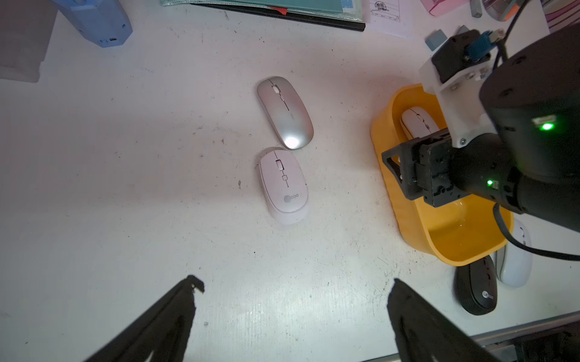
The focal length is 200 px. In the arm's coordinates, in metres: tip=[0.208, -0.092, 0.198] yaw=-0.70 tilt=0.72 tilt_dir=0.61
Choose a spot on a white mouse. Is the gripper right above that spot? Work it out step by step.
White mouse: pixel (282, 177)
Spot straight below the gripper: (258, 249)
Offset right in the image ≈ 0.027 m
Offset up in the image ≈ 0.089 m
Image right, in the arm's axes = (cos(yaw), sin(yaw)) = (cos(-0.70), sin(-0.70)) = (0.765, -0.644)
Image up, in the arm's axes = (-sin(yaw), cos(yaw)) = (0.644, 0.765)
Move = offset right × image right + offset up × image up = 0.027 × (0.765, -0.644) + 0.089 × (0.644, 0.765) = (0.078, 0.051) m
Goal = tip + move = (0.208, -0.092) + (0.078, 0.051) = (0.286, -0.041) m
Length of the move = √(0.078² + 0.051²) = 0.093 m
Lined up (within 0.02 m)? 0.093 ≥ 0.02, so no
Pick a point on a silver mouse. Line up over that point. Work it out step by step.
Silver mouse: pixel (282, 104)
Spot straight below the gripper: (258, 249)
Offset right in the image ≈ 0.028 m
Offset up in the image ≈ 0.199 m
Image right, in the arm's axes = (cos(yaw), sin(yaw)) = (cos(-0.70), sin(-0.70)) = (0.765, -0.644)
Image up, in the arm's axes = (-sin(yaw), cos(yaw)) = (0.644, 0.765)
Move = offset right × image right + offset up × image up = 0.028 × (0.765, -0.644) + 0.199 × (0.644, 0.765) = (0.150, 0.134) m
Goal = tip + move = (0.208, -0.092) + (0.150, 0.134) = (0.358, 0.042) m
Length of the move = √(0.150² + 0.134²) = 0.201 m
Lined up already (within 0.02 m)? 0.201 ≥ 0.02, so no
